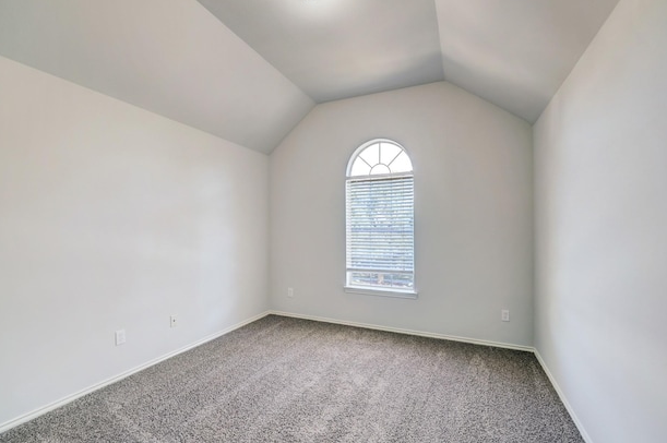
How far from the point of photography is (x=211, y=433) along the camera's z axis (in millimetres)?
1862

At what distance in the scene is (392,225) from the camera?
3.73 meters

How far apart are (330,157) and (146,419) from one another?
320 centimetres

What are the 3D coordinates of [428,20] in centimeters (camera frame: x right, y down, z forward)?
(75, -160, 239)

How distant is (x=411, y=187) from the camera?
142 inches

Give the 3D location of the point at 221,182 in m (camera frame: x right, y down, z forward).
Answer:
(-1.37, -0.47, 3.67)

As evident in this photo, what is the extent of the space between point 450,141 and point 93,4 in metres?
3.24

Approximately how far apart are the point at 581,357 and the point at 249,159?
389cm

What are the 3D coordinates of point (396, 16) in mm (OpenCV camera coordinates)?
(495, -1602, 2357)

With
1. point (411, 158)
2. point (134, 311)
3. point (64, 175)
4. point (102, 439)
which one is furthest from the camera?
point (411, 158)

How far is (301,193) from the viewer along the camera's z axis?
4203 millimetres

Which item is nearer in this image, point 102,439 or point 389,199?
point 102,439

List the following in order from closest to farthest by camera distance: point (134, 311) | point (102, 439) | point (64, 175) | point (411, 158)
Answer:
1. point (102, 439)
2. point (64, 175)
3. point (134, 311)
4. point (411, 158)

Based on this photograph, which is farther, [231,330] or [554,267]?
[231,330]

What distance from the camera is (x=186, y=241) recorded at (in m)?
3.22

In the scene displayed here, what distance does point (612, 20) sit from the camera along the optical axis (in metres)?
1.46

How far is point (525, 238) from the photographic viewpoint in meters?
3.07

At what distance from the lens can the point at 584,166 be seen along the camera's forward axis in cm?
183

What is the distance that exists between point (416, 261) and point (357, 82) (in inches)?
86.1

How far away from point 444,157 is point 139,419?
11.7ft

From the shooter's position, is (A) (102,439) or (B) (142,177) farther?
(B) (142,177)

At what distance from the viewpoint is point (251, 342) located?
3353 mm

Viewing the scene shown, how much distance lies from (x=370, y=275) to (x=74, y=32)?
3.47 metres
